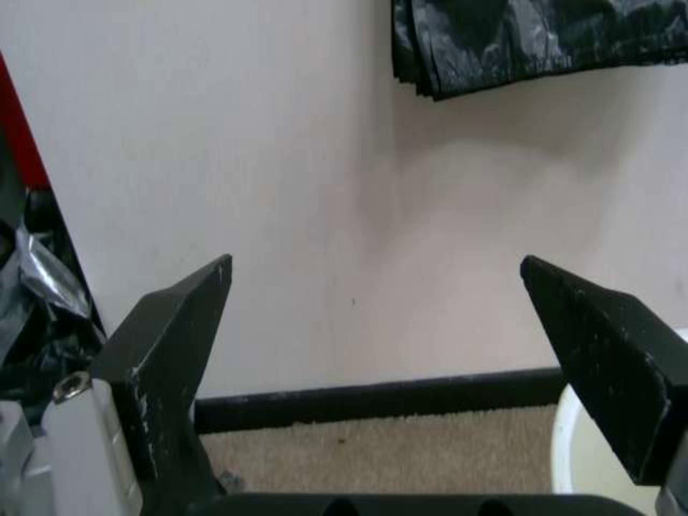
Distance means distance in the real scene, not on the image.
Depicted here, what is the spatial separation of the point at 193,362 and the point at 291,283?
1.238ft

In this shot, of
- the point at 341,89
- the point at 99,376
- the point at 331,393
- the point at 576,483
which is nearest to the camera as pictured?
the point at 99,376

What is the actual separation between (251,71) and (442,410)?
445 millimetres

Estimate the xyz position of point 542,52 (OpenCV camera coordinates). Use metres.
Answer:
(0.175, -0.138, 0.309)

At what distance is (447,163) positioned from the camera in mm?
413

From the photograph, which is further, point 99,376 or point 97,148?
point 97,148

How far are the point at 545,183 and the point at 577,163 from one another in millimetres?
39

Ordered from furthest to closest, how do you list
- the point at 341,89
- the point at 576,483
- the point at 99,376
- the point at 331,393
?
the point at 331,393
the point at 341,89
the point at 576,483
the point at 99,376

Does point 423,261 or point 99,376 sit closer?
point 99,376

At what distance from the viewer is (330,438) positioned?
53.0 cm

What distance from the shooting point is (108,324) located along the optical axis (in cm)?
49.4

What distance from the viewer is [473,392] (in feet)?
1.742

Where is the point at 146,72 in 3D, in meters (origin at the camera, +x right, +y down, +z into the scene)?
(-0.216, -0.151, 0.376)

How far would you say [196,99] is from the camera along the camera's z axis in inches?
15.24

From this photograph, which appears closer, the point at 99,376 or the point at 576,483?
the point at 99,376

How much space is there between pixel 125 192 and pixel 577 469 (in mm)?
488

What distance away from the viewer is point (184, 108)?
390mm

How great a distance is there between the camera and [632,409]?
0.255 ft

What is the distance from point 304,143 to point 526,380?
41.4cm

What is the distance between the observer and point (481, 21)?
0.977ft

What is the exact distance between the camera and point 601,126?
0.395 metres

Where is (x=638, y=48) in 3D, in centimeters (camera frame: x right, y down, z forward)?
(25.1, -13.5, 29.7)

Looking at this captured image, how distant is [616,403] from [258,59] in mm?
379
